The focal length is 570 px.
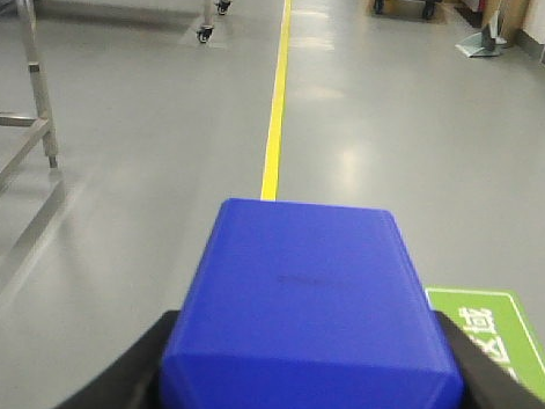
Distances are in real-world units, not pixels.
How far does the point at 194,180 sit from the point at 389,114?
116.2 cm

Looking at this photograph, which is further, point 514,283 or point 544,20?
point 544,20

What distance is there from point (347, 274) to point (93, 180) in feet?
7.008

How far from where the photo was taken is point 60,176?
2.157 meters

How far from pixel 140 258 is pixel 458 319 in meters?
0.950

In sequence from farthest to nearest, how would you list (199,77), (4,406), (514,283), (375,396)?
(199,77)
(514,283)
(4,406)
(375,396)

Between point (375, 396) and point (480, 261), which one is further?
point (480, 261)

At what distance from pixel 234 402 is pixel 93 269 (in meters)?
1.706

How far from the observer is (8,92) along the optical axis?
9.240 ft

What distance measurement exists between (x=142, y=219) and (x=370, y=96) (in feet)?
5.254

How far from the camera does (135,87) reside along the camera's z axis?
2.951m

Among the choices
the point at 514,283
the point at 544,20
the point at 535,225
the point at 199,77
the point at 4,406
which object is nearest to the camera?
the point at 4,406

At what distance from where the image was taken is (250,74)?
10.574 feet

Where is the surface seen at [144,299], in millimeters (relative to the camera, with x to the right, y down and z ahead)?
(-352, 262, 1603)

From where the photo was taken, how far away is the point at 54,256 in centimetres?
174.9

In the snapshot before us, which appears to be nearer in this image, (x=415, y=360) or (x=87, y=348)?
(x=415, y=360)

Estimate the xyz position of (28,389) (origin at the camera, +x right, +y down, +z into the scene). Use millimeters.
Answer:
(-546, 417, 1329)

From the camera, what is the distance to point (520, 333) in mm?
1554

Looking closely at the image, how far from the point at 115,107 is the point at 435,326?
2770mm

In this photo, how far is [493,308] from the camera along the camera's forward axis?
1.634 meters

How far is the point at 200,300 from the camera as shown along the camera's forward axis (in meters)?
0.104

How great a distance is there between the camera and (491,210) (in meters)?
2.111

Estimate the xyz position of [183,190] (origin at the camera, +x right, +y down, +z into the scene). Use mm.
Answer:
(-323, -50, 2115)
